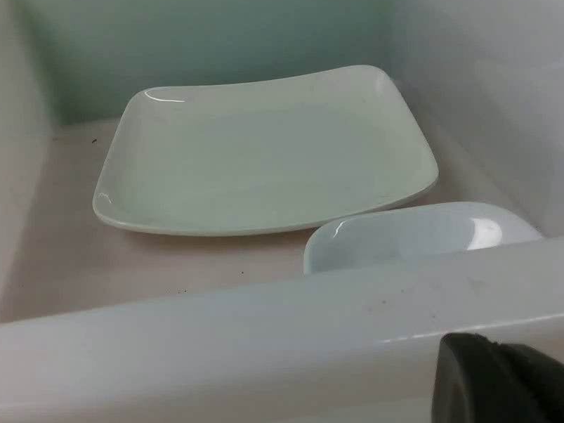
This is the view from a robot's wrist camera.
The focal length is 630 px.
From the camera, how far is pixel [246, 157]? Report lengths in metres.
0.492 metres

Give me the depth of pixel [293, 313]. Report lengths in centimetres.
15.2 centimetres

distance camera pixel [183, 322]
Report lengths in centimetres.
15.2 centimetres

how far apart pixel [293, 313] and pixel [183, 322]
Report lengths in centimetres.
2.7 centimetres

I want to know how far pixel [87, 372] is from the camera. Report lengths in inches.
5.6 inches

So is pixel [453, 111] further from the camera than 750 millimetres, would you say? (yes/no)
no

